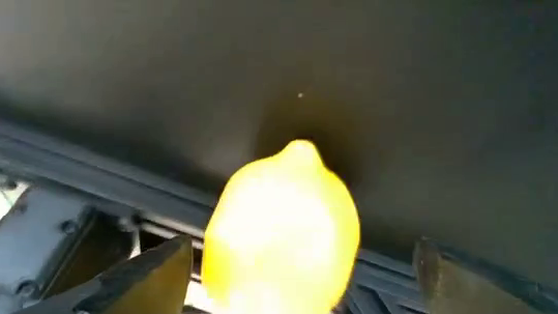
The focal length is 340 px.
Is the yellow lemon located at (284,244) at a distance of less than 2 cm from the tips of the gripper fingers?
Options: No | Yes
Yes
